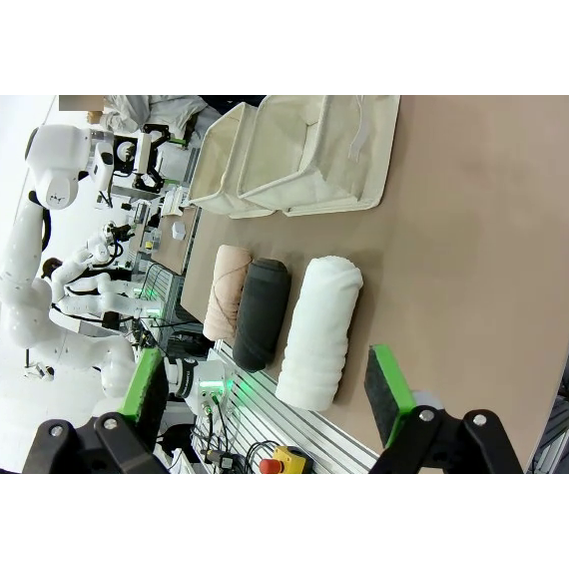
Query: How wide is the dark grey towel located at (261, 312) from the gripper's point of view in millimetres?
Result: 83
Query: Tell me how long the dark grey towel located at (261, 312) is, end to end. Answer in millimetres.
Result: 211
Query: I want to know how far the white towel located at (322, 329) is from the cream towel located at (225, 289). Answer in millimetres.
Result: 370
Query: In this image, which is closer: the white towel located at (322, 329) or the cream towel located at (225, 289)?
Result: white towel
